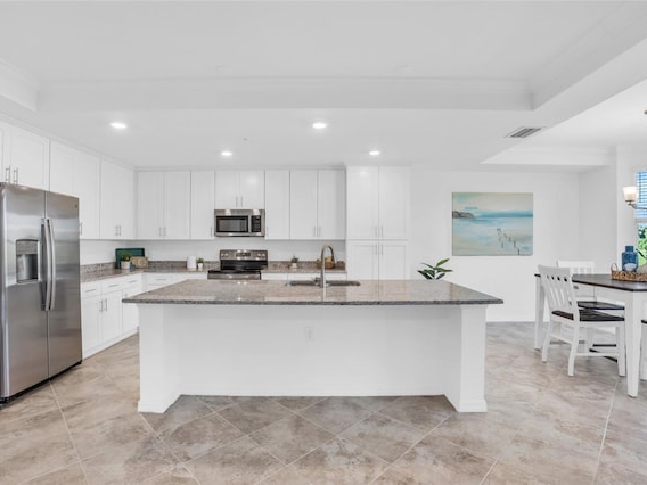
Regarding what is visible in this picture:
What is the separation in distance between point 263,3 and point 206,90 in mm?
1129

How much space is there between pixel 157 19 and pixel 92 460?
8.45 ft

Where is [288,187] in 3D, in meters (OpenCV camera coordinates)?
(-0.51, -0.80, 5.28)

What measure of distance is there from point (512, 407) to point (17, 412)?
370 cm

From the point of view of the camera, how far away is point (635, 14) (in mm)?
1975

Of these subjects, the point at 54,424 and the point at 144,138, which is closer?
the point at 54,424

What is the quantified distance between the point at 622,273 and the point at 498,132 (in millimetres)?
1890

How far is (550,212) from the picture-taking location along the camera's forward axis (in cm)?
567

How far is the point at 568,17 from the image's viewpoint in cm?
208

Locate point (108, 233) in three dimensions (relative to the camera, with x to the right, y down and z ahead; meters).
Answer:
(-2.82, -0.11, 4.76)

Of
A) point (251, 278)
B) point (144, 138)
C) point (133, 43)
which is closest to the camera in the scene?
point (133, 43)

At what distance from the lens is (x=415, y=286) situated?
3.10 meters

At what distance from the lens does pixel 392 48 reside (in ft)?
7.91

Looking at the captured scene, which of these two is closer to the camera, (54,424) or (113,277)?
(54,424)

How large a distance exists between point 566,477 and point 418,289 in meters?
1.42

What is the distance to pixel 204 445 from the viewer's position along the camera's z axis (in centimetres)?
223

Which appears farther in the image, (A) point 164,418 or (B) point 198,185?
(B) point 198,185

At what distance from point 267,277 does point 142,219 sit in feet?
6.84

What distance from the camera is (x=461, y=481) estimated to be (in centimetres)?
190

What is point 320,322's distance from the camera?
2.88m

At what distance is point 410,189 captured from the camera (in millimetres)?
5148

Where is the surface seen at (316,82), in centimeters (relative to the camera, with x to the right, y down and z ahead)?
(-6, -127, 287)

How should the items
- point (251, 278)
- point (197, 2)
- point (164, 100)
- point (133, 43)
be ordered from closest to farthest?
point (197, 2), point (133, 43), point (164, 100), point (251, 278)
